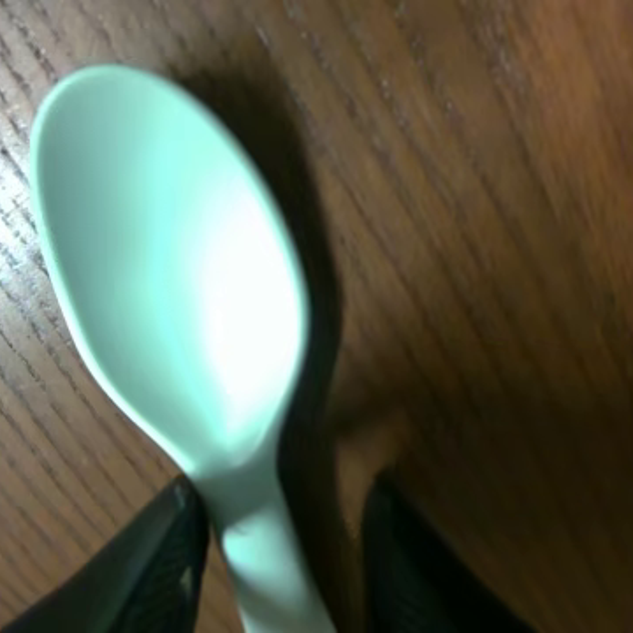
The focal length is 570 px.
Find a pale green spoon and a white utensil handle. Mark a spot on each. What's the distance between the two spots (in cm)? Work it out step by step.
Pale green spoon: pixel (171, 257), depth ≈ 8.1 cm
White utensil handle: pixel (280, 605), depth ≈ 9.6 cm
Difference in the image plane ≈ 5.9 cm
Depth difference = 9.6 - 8.1 = 1.5 cm
Total distance = sqrt(difference in the image plane^2 + depth difference^2) = sqrt(5.9^2 + 1.5^2) = 6.1 cm
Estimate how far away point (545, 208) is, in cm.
7.4
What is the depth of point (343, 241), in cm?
7.9
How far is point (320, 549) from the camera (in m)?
0.102
